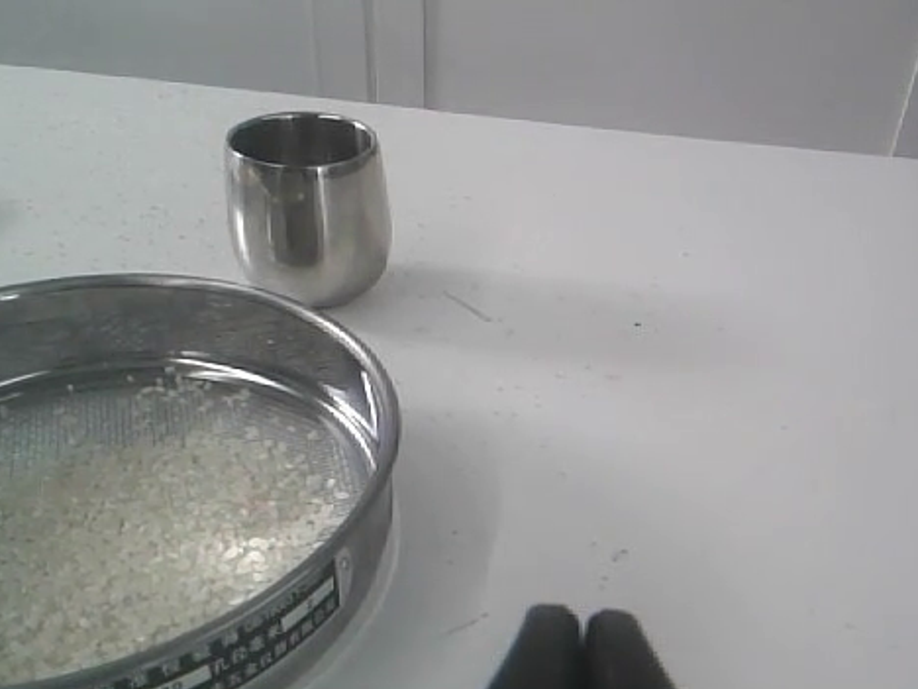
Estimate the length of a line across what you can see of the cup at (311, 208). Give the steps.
Real size: about 7.6 cm
Edge pixels: (229, 215), (389, 203)
Size in pixels = sqrt((389 - 229)^2 + (215 - 203)^2) = 160 px
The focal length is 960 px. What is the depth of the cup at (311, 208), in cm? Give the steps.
Distance from the camera = focal length * real size / size in pixels = 960 * 7.6 / 160 = 45.6 cm
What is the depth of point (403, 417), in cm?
43.0
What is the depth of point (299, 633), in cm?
30.7
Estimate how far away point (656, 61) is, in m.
0.923
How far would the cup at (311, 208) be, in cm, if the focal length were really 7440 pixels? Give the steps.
Distance from the camera = focal length * real size / size in pixels = 7440 * 7.6 / 160 = 353.4 cm
